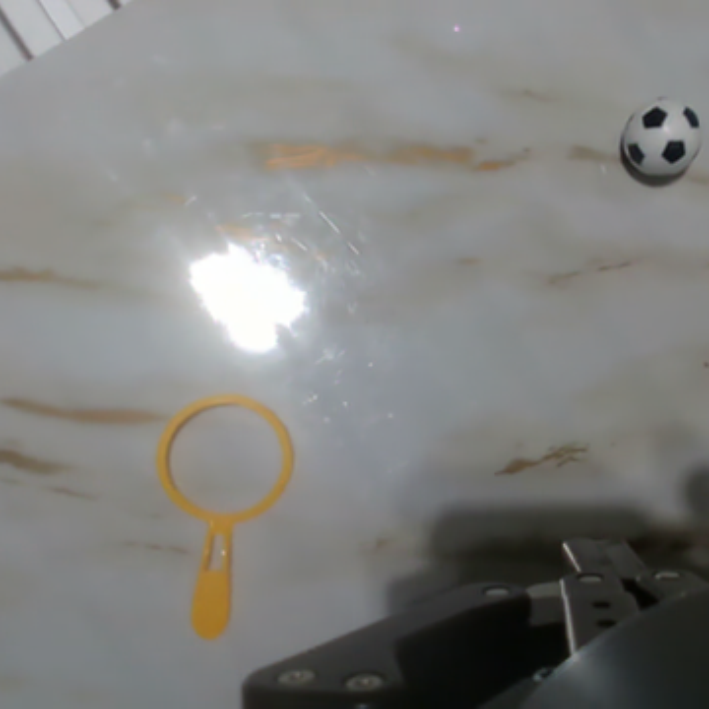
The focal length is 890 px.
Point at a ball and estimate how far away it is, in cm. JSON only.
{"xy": [660, 140], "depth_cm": 40.7}
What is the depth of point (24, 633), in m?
0.40
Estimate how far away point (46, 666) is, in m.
0.40
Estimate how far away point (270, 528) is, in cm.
41.4
